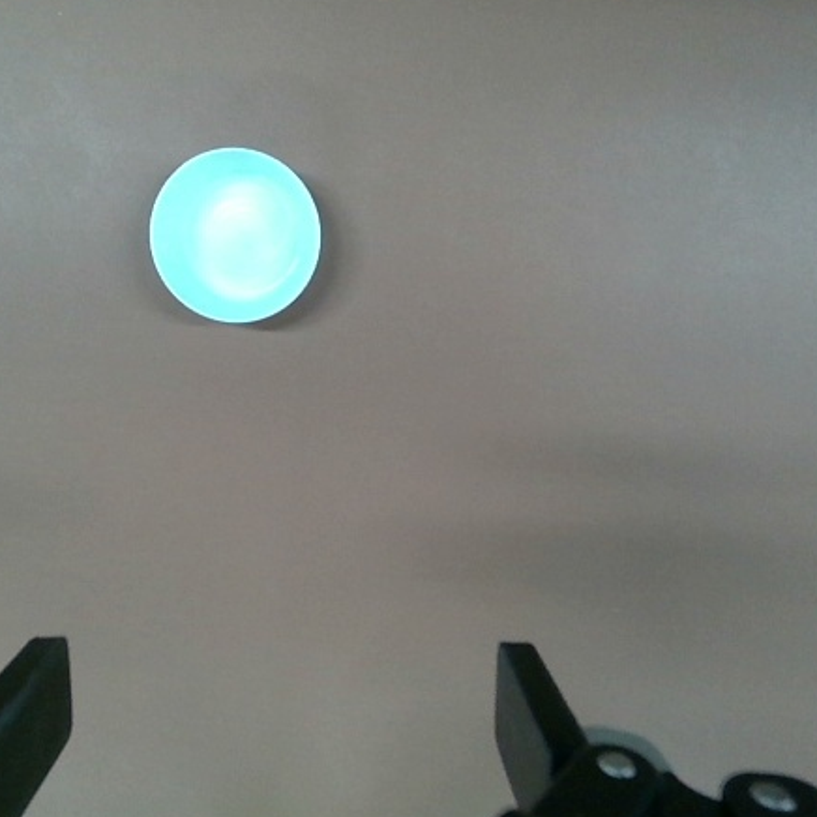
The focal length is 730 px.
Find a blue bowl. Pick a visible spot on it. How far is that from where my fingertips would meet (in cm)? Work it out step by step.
Where the fingertips would meet: at (290, 658), depth ≈ 16.4 cm
Blue bowl: at (235, 238), depth ≈ 53.7 cm
Forward = object depth − fingertip depth = 53.7 − 16.4 = 37.3 cm
Right of the fingertips ≈ -6.5 cm
Down from the fingertips ≈ -17.5 cm
Straight-line distance = √(forward² + right² + down²) = √(37.3² + (-6.5)² + (-17.5)²) = 41.7 cm
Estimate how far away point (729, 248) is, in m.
0.54
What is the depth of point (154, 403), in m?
0.56
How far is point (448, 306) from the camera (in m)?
0.55
